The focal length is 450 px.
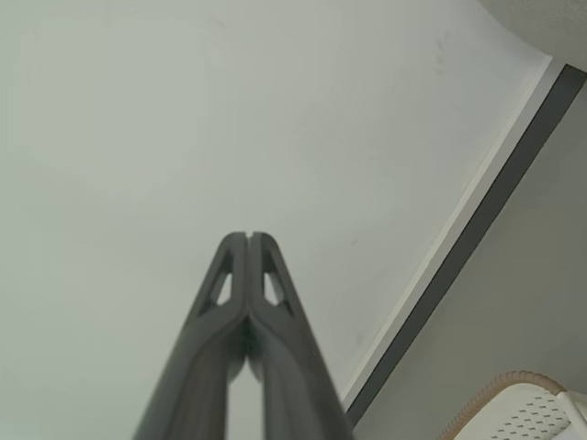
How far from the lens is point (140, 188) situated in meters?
0.484

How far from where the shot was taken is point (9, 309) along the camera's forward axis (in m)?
0.529

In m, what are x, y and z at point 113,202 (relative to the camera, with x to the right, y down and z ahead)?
(-0.199, -0.019, 0.485)

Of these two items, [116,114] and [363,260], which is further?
[363,260]

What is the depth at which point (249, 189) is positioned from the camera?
1.688 feet

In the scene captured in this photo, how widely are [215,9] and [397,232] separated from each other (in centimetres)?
35.0

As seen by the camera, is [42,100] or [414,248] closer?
[42,100]

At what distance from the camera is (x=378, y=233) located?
0.589m

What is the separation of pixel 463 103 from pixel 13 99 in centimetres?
47.4

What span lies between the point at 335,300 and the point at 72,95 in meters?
0.419

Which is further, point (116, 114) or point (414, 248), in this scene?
point (414, 248)

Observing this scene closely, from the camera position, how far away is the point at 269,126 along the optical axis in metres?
0.479

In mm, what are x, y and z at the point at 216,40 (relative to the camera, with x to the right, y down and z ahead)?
(-75, -173, 421)

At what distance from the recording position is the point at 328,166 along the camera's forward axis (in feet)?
1.710

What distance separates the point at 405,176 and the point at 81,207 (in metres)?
0.374

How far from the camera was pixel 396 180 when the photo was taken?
551 millimetres

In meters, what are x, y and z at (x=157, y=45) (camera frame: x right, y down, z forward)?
(-0.130, -0.167, 0.411)

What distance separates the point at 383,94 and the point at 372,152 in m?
0.069

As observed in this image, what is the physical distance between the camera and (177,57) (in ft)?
1.381

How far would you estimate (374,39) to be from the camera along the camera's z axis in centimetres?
45.3

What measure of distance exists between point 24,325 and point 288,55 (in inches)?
18.02
